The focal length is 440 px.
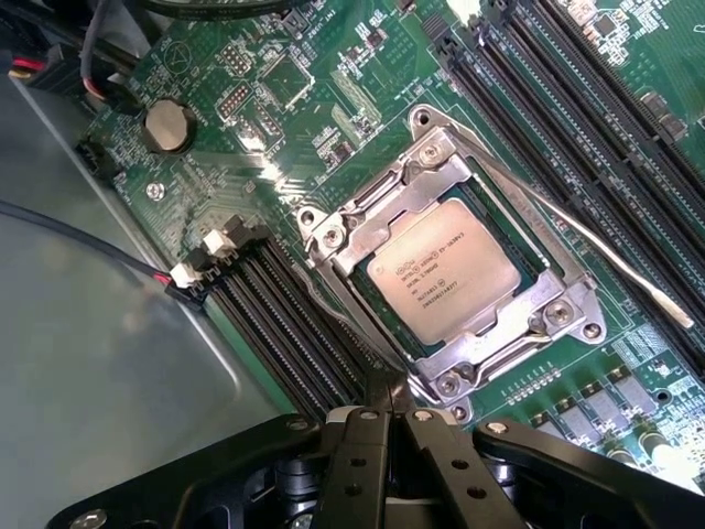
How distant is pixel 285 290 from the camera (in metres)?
0.176

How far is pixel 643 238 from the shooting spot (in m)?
0.138

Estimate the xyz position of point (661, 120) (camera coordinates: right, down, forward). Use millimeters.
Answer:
(97, -47, 134)

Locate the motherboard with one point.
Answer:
(275, 122)

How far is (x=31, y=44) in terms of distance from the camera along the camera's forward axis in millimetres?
203

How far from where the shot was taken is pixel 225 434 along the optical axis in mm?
158

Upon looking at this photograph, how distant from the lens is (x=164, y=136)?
0.577ft

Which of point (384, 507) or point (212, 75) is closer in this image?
point (384, 507)

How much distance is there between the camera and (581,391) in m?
0.152

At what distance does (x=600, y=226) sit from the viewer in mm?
141

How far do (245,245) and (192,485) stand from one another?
0.093 metres

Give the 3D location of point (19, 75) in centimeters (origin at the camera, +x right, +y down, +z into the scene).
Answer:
(-11.8, -6.9, 15.2)

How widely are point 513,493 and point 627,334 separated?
8.0 centimetres

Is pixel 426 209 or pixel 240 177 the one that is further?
pixel 240 177

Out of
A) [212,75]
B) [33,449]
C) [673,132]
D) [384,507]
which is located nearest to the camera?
[384,507]

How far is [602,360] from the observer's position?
0.490 feet

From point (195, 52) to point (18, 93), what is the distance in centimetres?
8.1

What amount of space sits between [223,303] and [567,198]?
0.447 ft
